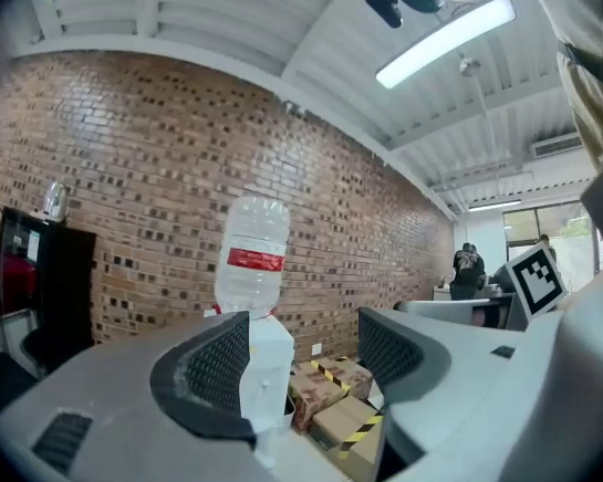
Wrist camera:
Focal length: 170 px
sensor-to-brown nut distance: no brown nut visible
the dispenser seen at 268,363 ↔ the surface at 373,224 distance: 1.57 m
